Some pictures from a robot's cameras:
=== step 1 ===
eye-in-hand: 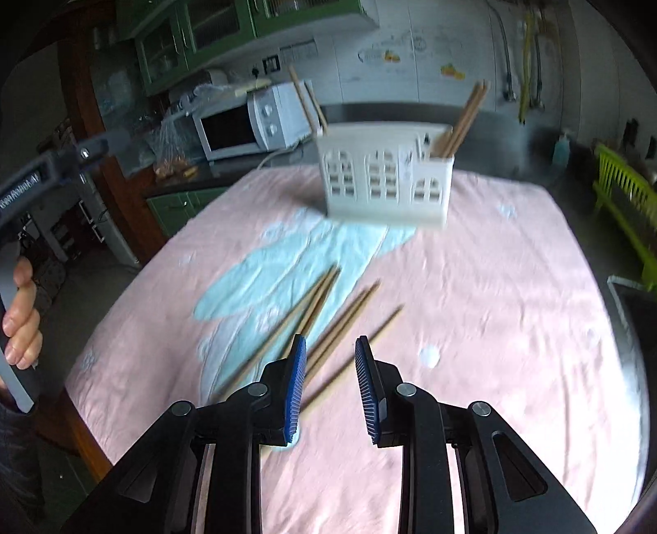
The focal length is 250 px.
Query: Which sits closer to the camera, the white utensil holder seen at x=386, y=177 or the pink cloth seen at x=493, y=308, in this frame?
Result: The pink cloth
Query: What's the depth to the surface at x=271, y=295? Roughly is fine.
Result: Roughly 31cm
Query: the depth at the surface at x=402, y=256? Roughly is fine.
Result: Roughly 32cm
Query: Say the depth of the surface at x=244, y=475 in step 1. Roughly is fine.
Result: Roughly 4cm
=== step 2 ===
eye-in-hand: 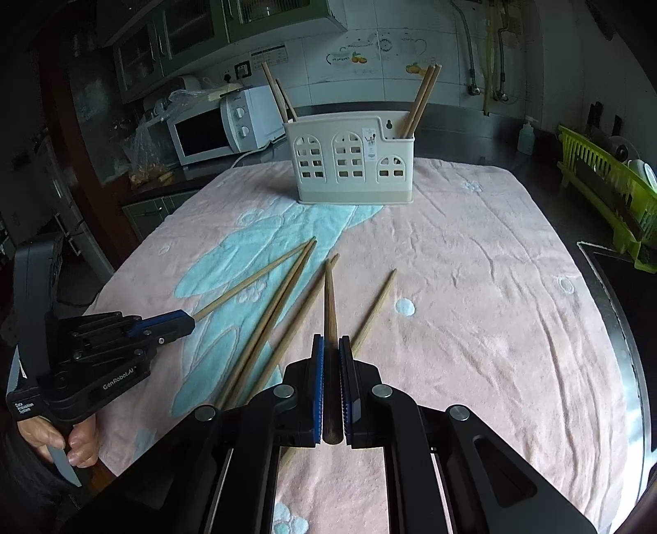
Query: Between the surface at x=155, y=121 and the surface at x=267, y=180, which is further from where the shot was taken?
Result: The surface at x=155, y=121
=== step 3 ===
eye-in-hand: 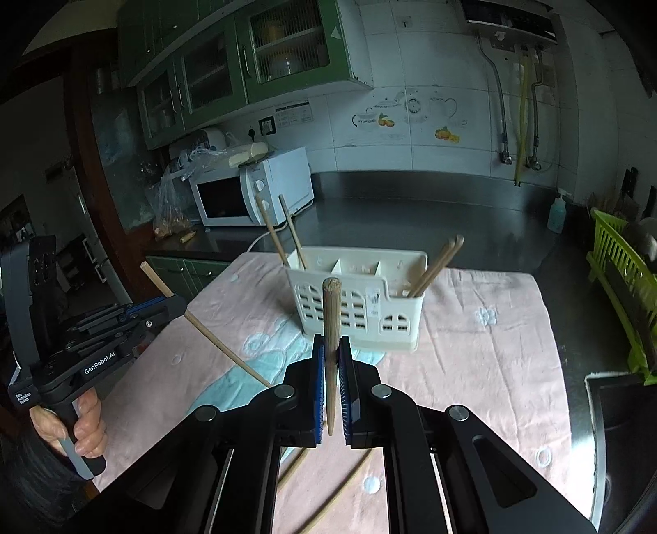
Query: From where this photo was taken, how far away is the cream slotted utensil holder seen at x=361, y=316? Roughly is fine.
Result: Roughly 35cm
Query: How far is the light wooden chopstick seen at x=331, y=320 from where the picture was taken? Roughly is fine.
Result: Roughly 10cm
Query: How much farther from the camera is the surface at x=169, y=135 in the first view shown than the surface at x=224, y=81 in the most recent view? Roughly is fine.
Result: 26cm
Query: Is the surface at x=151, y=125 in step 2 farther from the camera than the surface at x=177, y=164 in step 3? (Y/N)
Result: N
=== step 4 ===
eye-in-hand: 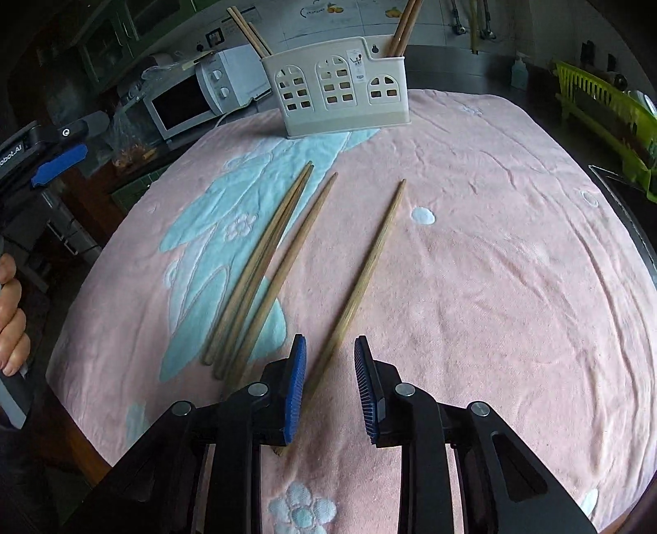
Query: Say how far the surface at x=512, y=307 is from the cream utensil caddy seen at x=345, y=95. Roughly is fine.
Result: Roughly 33cm
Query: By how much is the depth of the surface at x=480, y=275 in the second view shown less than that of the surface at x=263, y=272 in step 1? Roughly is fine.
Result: 9cm
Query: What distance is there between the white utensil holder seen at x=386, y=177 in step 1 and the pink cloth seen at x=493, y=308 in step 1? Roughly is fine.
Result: Roughly 22cm
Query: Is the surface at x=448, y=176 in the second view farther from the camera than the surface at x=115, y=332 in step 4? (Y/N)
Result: Y
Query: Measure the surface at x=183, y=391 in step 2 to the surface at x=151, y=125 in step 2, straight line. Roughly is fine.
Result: Roughly 130cm
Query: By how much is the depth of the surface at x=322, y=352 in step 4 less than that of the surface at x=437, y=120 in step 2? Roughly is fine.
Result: 71cm
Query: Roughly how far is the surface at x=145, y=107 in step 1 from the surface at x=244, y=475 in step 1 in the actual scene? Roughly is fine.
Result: Roughly 169cm
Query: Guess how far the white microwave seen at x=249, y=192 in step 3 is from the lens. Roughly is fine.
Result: Roughly 83cm
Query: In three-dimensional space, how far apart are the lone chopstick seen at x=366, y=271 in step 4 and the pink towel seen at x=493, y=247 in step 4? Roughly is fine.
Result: Roughly 10cm
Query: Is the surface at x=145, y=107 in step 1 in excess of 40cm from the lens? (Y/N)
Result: Y
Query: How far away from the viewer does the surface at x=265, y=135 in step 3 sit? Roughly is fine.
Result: Roughly 105cm
